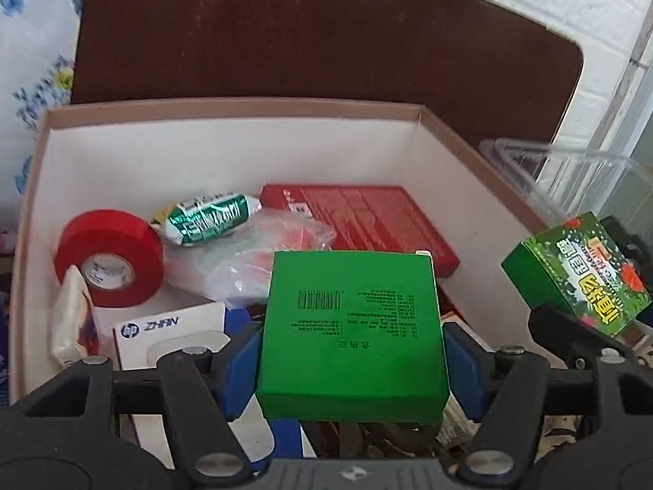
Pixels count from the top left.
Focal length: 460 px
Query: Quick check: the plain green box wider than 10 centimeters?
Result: No
